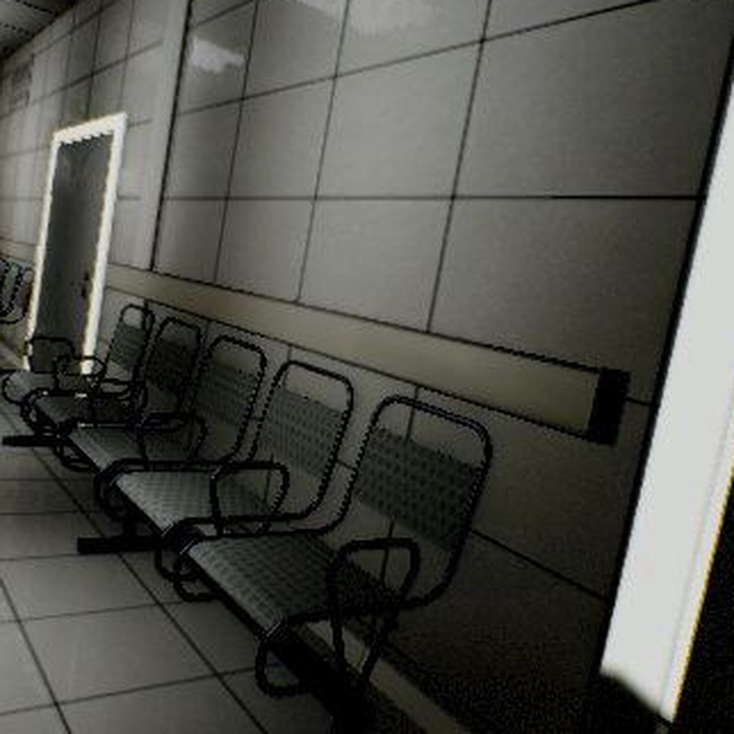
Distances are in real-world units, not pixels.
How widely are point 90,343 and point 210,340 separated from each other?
1832 mm

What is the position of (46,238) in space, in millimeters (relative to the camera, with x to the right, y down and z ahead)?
(-2817, -1133, 6258)

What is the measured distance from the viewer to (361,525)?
259 cm

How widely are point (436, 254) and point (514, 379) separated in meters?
0.56

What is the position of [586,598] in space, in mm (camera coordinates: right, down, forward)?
(549, 580, 1863)

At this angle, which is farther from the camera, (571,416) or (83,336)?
(83,336)

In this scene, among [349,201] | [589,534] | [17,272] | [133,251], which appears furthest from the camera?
[17,272]

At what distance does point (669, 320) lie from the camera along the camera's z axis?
1755 mm

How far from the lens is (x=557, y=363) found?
1.93 metres

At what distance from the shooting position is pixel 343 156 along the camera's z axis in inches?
112

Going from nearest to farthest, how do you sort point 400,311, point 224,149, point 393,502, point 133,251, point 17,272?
1. point 393,502
2. point 400,311
3. point 224,149
4. point 133,251
5. point 17,272

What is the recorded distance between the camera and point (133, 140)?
479cm

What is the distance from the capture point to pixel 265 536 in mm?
2288

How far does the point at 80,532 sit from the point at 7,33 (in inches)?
253

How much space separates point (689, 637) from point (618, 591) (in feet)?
0.57

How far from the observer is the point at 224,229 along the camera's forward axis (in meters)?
3.62

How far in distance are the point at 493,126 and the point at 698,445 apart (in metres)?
1.14

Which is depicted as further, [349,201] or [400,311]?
[349,201]

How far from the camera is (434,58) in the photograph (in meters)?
2.48

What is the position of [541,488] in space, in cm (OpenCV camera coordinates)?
(47, 33, 200)

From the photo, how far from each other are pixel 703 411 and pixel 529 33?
1.22 meters

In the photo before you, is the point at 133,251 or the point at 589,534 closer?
the point at 589,534

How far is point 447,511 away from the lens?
213 cm
